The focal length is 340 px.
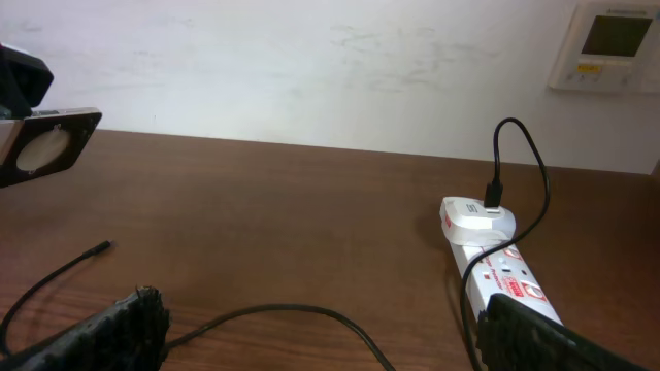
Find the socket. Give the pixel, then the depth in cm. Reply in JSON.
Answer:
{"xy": [505, 273], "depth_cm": 32.0}

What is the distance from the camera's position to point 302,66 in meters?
0.562

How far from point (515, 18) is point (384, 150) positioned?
11.35 inches

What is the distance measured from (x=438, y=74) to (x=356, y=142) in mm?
181

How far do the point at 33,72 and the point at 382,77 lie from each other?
44.9cm

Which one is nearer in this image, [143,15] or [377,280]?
[377,280]

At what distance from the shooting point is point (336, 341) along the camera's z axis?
0.277 meters

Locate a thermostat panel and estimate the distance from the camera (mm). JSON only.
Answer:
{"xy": [608, 41], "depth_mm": 493}

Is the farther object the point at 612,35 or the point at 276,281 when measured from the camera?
the point at 612,35

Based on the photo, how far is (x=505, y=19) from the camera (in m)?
0.505

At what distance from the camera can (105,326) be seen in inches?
2.78

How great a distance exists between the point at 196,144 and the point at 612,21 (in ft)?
2.244

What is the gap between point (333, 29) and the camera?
0.531 meters

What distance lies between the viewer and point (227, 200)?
45.4 cm

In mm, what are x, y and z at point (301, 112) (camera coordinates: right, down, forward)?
(-46, -128, 601)

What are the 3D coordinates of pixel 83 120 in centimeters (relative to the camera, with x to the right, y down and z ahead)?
(-20.6, -5.4, 28.0)

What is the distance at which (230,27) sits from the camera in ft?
1.777

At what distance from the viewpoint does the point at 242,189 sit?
0.480 m
